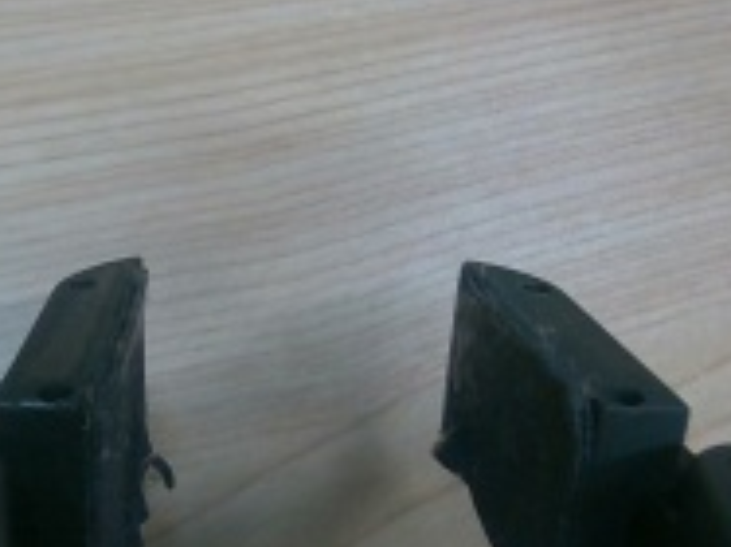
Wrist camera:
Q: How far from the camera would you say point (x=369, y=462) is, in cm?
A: 11.7 centimeters
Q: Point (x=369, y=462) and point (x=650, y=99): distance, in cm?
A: 8.3 centimeters
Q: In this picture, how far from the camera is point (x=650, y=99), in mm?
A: 156 millimeters
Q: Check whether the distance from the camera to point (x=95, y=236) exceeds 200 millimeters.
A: no
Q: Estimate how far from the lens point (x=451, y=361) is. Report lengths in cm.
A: 12.4 centimeters
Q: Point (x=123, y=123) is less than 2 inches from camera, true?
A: no
